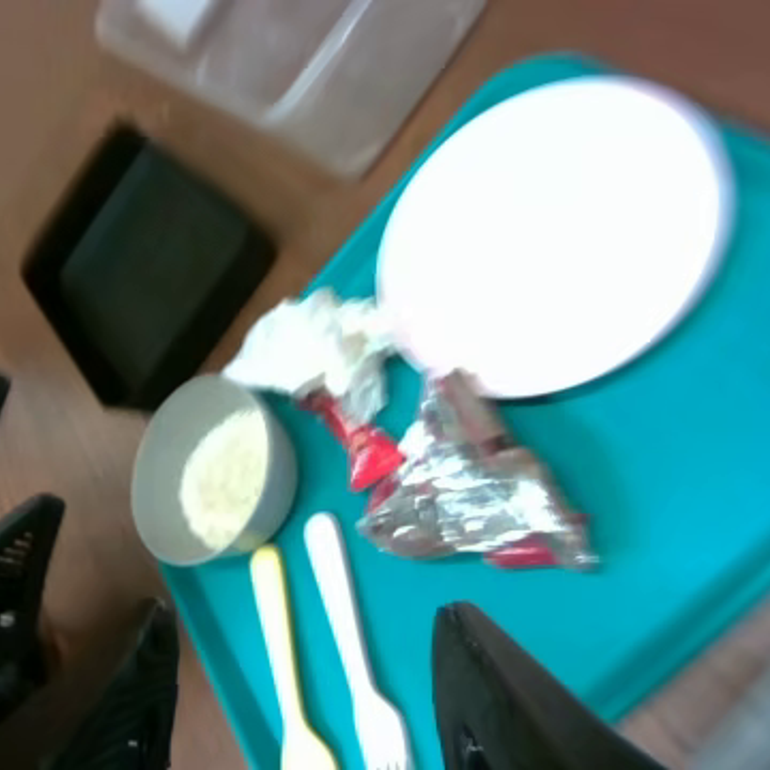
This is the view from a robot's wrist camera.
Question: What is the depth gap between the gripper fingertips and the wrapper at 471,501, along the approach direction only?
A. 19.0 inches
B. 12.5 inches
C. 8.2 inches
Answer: C. 8.2 inches

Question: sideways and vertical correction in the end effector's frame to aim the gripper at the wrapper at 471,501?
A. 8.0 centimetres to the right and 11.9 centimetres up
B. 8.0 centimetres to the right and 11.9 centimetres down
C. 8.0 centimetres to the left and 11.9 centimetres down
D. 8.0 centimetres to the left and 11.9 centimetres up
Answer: B. 8.0 centimetres to the right and 11.9 centimetres down

